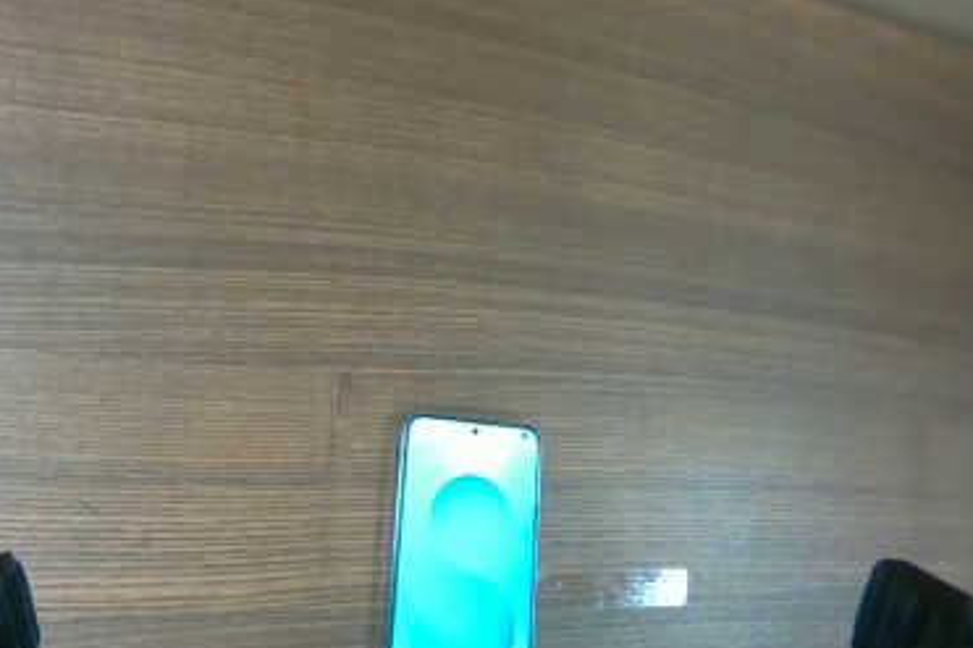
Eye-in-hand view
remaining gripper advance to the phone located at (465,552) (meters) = 0.225
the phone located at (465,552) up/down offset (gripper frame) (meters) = 0.200 down
